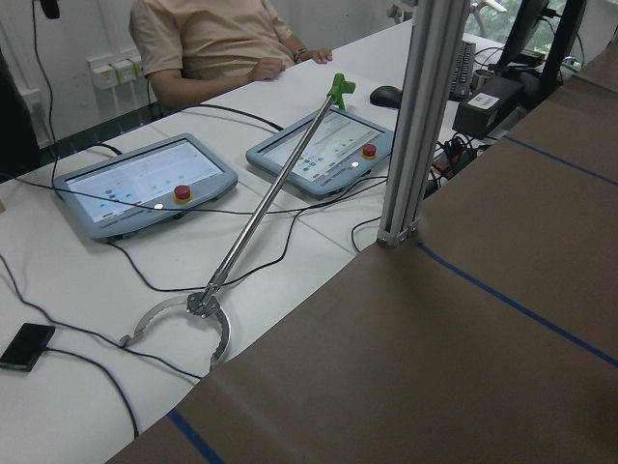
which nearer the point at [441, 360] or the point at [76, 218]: the point at [441, 360]
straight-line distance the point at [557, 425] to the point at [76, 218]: 81.8 cm
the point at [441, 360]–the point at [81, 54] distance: 219.7 cm
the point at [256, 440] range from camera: 44.9 cm
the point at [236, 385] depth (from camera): 49.0 cm
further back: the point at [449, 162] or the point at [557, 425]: the point at [449, 162]
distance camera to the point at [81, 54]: 207.4 cm
